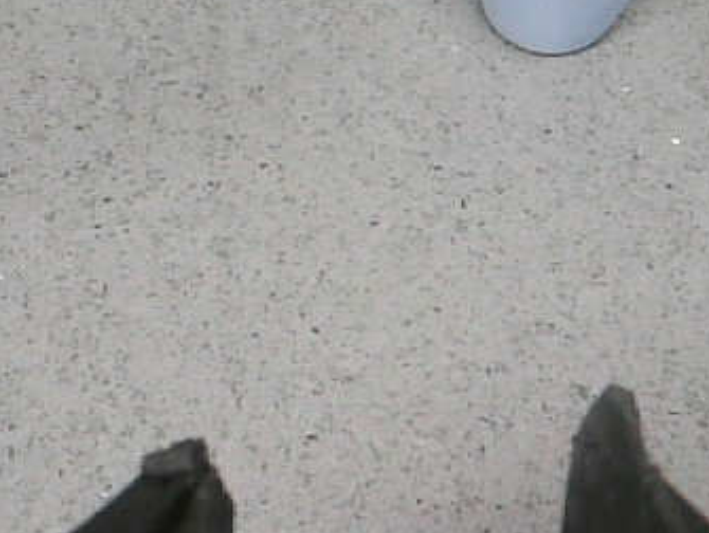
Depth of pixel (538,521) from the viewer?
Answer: 12.3 inches
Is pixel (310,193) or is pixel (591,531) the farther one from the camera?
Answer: pixel (310,193)
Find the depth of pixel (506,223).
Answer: 14.5 inches
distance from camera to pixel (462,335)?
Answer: 13.6 inches
